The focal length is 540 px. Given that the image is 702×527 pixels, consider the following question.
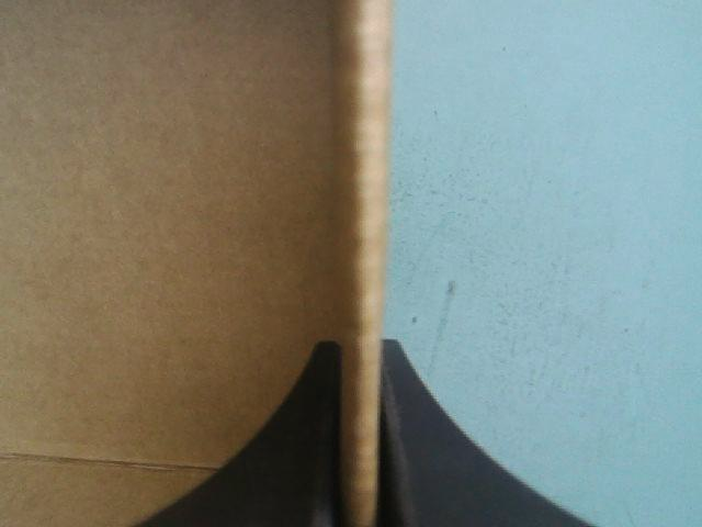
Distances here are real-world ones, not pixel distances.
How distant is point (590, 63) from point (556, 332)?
0.773 ft

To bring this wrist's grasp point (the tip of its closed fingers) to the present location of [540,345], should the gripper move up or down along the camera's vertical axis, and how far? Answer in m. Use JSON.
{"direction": "down", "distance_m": 0.046}

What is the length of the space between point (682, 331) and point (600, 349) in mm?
65

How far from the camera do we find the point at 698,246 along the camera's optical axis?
426 mm

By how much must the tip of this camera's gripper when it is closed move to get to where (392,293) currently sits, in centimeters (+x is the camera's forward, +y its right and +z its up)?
(28.1, 3.0, -0.9)

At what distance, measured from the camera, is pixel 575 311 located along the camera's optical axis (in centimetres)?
40.7

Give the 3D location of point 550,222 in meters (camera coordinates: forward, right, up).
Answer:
(0.426, 0.156, 0.012)

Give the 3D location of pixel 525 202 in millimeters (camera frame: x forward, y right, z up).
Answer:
(429, 139, 28)

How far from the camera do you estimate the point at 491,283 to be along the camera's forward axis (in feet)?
1.345

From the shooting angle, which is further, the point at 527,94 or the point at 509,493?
the point at 527,94

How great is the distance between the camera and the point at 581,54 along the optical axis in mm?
471

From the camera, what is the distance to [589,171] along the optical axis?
0.440 meters

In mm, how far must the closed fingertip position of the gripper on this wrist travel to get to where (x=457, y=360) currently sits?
287

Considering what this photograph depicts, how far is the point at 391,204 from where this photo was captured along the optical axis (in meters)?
0.422

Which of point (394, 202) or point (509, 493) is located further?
point (394, 202)

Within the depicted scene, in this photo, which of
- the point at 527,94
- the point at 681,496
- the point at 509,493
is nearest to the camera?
the point at 509,493

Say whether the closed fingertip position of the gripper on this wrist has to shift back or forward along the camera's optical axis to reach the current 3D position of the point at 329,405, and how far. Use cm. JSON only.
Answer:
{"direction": "back", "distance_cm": 3.2}

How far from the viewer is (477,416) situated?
383mm

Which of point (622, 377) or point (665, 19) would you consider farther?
point (665, 19)

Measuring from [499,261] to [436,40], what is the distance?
199mm

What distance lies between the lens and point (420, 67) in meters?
0.458

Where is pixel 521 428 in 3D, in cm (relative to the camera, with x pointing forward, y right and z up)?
(38.2, 12.0, -13.3)

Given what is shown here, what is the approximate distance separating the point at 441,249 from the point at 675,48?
283 millimetres

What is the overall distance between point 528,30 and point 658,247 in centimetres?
21.2

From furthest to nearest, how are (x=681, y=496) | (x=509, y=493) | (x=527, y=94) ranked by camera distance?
(x=527, y=94), (x=681, y=496), (x=509, y=493)

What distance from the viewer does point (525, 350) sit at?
39.8cm

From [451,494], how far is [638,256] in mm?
415
